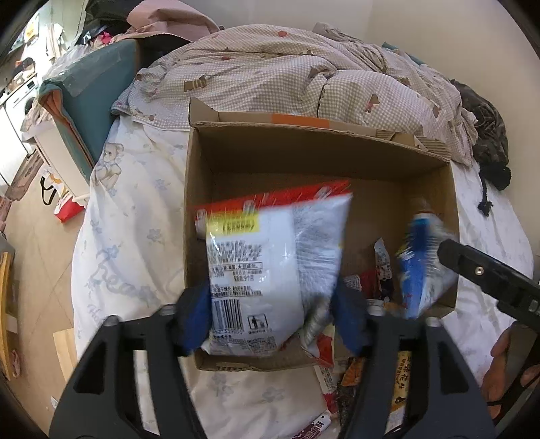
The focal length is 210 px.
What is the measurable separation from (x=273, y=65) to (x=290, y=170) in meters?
0.340

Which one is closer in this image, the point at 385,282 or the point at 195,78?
the point at 385,282

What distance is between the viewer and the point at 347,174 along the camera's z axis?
0.805ft

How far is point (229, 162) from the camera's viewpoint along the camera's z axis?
205mm

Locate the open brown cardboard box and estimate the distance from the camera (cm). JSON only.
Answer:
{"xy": [303, 162], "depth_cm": 21.2}

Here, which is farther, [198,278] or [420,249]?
[420,249]

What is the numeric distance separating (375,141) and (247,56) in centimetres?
46.6

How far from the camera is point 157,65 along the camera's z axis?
0.471 meters

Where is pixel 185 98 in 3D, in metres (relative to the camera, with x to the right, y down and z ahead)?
(-0.215, -0.293, 0.427)

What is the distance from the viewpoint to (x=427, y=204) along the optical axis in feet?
0.718

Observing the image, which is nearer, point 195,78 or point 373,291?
point 373,291

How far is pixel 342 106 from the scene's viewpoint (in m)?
0.359

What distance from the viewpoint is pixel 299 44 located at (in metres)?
0.386

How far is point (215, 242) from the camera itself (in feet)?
0.299

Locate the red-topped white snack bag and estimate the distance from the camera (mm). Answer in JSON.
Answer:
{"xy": [273, 266], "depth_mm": 85}

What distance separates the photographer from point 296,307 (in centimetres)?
8.4

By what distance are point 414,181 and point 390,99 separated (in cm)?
21.5

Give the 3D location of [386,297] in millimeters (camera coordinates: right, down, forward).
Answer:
(156, 109, 235)

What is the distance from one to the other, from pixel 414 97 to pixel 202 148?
0.455 m
